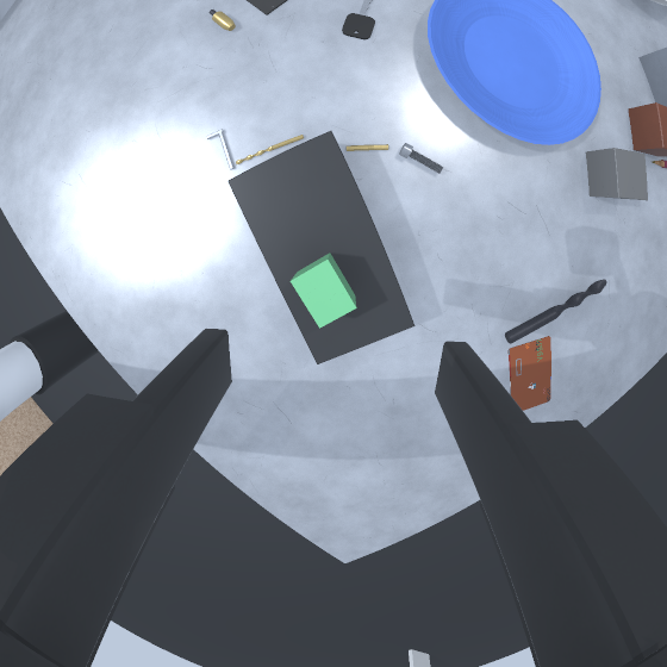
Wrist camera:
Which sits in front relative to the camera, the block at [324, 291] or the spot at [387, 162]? The block at [324, 291].
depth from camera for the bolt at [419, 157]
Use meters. 0.257 m.
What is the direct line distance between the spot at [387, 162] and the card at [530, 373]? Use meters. 0.264 m.
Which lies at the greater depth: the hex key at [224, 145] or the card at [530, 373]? The card.
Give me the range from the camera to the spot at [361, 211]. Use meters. 0.236 m.
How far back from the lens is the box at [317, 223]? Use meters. 0.240 m.
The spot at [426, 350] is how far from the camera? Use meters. 0.328 m.
